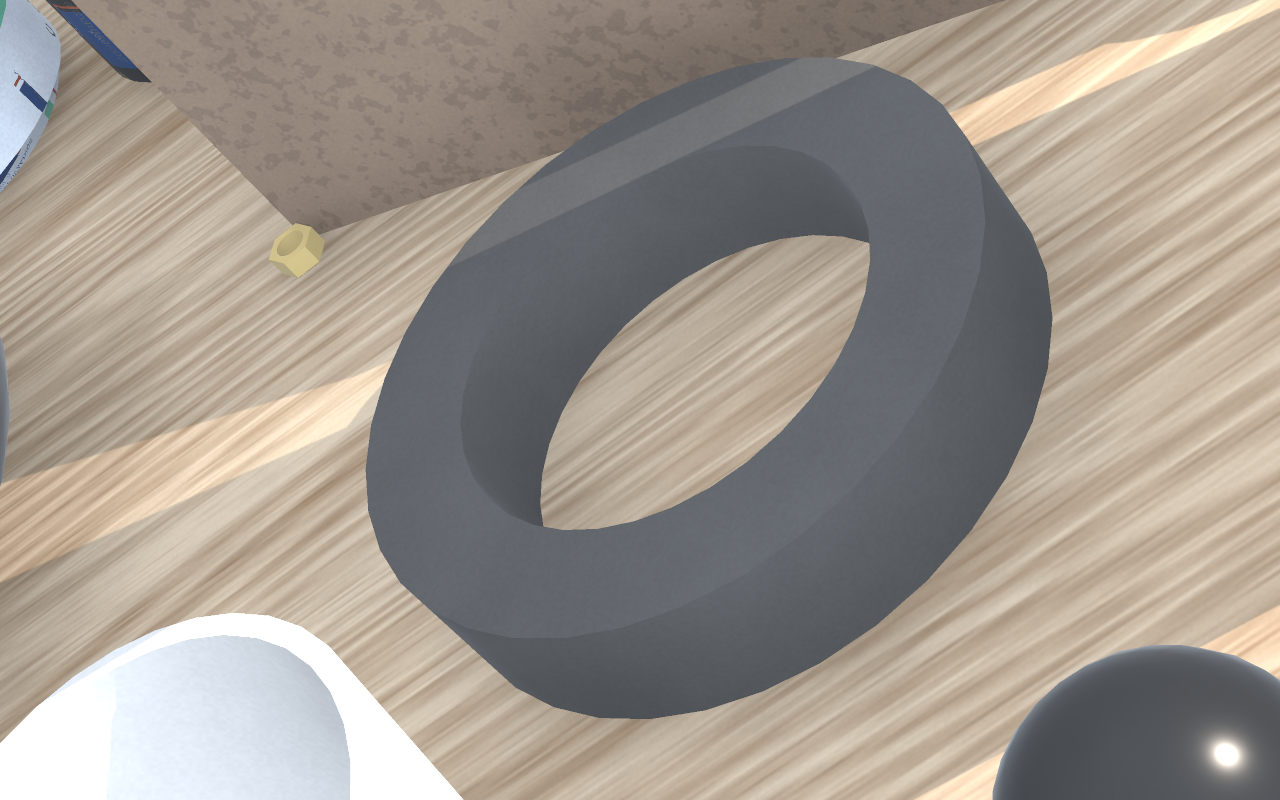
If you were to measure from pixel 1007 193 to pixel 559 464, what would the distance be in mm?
89

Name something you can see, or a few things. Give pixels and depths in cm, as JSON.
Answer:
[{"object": "nut", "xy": [297, 250], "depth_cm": 49.8}]

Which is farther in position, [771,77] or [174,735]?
[771,77]

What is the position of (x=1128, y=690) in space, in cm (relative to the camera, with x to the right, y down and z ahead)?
(5.5, 3.3, 27.8)

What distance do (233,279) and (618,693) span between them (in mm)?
180

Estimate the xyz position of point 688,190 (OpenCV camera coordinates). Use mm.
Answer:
(8, -36, 420)

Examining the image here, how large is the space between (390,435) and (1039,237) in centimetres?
11.2

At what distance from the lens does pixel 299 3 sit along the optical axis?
0.456 meters

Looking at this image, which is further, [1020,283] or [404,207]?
[404,207]

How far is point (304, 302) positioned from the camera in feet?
1.625

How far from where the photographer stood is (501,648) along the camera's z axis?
0.373 m

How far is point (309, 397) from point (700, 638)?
143 mm

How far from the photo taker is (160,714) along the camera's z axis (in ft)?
0.978

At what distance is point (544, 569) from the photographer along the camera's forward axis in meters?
0.371

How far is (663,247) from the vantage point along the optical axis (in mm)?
429

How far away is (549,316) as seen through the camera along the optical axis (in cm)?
42.5

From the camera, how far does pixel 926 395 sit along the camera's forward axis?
0.349 meters

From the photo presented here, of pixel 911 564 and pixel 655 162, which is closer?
pixel 911 564
